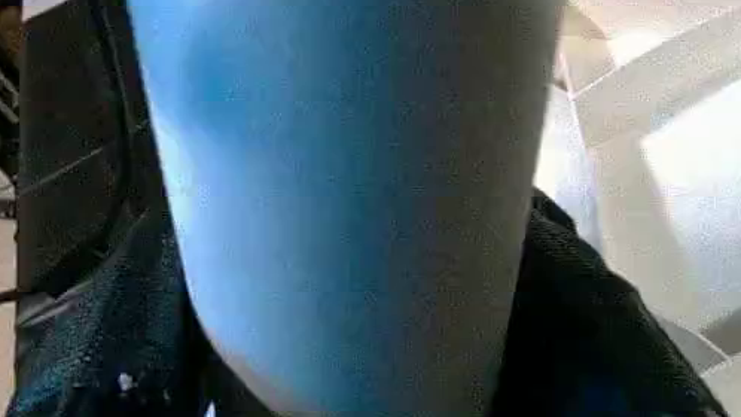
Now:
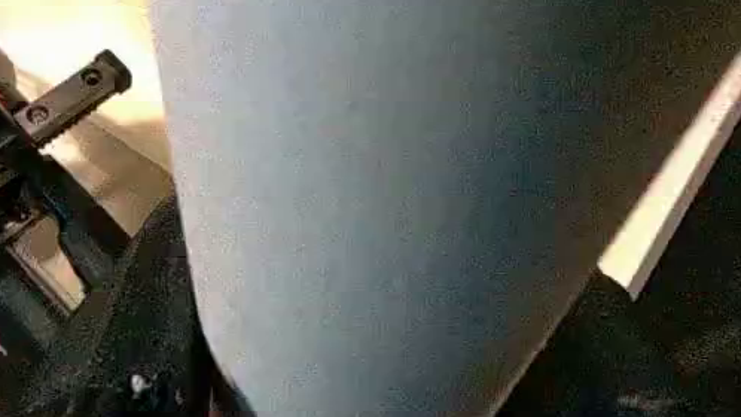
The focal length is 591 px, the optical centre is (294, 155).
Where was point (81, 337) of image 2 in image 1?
on the gripper
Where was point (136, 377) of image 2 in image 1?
on the gripper
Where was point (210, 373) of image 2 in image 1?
on the gripper
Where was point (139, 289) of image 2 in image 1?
on the gripper
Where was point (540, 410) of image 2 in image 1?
on the gripper
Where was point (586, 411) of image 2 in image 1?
on the gripper
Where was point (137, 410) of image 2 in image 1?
on the gripper
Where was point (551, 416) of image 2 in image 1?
on the gripper
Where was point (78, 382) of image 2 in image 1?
on the gripper
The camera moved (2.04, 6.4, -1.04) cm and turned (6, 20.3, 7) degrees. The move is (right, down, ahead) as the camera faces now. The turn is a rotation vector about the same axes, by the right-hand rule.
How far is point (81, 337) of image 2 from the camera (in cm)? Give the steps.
In image 1: it moves with the camera, so can't triangulate
Depth ≈ 7.2 cm
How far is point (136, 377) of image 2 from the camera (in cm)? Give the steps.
In image 1: it moves with the camera, so can't triangulate
Depth ≈ 6.8 cm
